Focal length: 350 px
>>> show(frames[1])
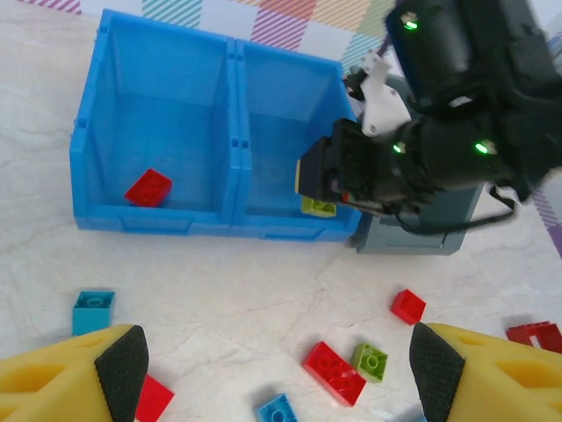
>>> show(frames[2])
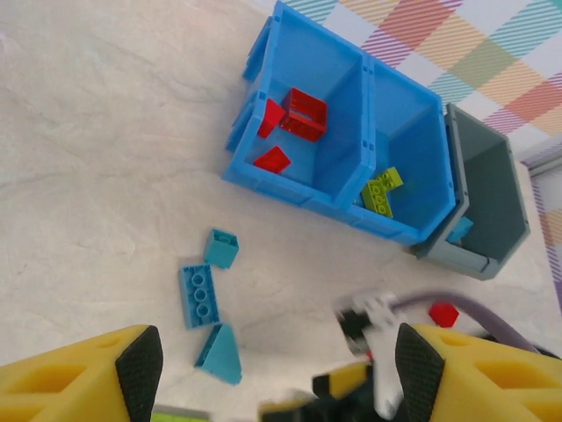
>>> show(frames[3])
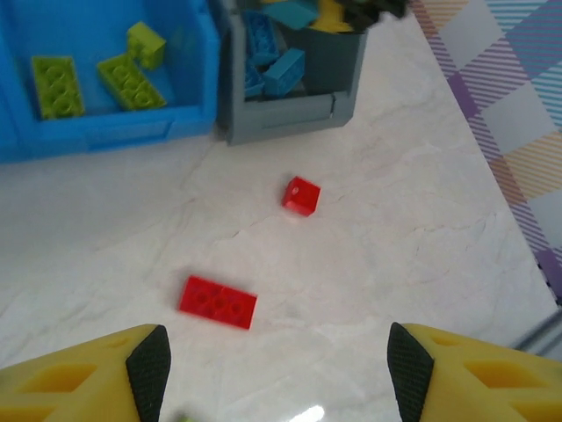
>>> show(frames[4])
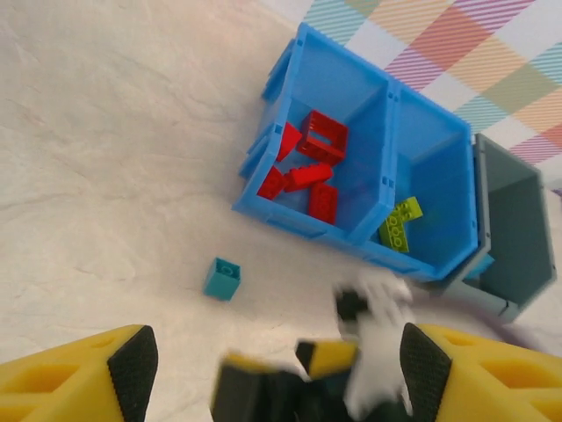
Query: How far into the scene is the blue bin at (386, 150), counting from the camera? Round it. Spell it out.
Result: forty-two centimetres
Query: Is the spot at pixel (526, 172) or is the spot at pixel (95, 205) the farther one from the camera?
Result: the spot at pixel (526, 172)
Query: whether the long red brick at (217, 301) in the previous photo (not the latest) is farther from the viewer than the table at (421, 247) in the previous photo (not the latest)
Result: no
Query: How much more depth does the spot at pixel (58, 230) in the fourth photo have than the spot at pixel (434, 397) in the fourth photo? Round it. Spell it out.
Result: twenty-seven centimetres
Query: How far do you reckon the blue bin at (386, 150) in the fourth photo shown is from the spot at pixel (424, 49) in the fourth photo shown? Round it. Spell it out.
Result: twenty-eight centimetres
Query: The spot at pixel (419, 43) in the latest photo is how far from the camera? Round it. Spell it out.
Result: fifty-seven centimetres
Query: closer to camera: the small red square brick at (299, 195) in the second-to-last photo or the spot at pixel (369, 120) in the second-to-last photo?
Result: the small red square brick at (299, 195) in the second-to-last photo
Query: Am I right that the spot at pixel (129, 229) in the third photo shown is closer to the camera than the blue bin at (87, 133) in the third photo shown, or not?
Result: no
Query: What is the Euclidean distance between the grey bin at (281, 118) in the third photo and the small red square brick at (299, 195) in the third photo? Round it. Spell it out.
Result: eight centimetres
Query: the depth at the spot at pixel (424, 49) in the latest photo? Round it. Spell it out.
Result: fifty-eight centimetres
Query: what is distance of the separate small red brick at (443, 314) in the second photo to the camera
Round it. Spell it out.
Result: fifty-one centimetres
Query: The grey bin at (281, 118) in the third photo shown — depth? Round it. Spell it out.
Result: thirty-five centimetres
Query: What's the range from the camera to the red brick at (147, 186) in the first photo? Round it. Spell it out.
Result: thirty-nine centimetres
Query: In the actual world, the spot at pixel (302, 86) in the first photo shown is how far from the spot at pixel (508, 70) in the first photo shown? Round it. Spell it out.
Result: thirty-five centimetres
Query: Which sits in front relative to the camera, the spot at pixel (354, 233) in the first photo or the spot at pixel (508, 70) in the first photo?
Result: the spot at pixel (508, 70) in the first photo
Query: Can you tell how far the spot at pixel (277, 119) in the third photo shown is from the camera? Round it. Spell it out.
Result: thirty-five centimetres
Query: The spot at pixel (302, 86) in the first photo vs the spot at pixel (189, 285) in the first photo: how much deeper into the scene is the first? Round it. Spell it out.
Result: twelve centimetres
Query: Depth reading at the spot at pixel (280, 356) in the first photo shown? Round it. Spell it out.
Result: thirty-seven centimetres
